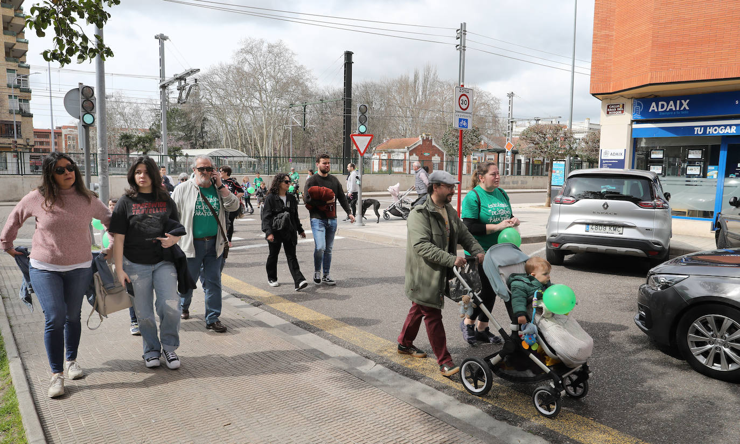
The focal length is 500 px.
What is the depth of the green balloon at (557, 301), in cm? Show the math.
Opposite edges: (542, 299), (576, 299)
True size ≈ 22.6 cm
Size in pixels = 576 − 542 = 34 px
Depth = focal length × true size / size in pixels = 500 × 22.6 / 34 = 332.4 cm
